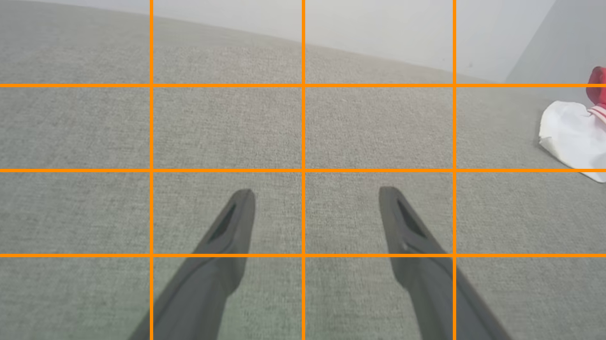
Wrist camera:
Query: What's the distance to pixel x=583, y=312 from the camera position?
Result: 17.1 cm
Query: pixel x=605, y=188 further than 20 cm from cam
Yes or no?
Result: yes
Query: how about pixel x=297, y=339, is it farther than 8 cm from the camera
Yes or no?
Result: yes
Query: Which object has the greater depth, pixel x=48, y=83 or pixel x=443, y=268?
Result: pixel x=48, y=83
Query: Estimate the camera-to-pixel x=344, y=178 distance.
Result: 20.2 cm
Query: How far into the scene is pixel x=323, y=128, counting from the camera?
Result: 23.5 cm
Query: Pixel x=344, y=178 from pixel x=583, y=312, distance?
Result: 15.8 cm
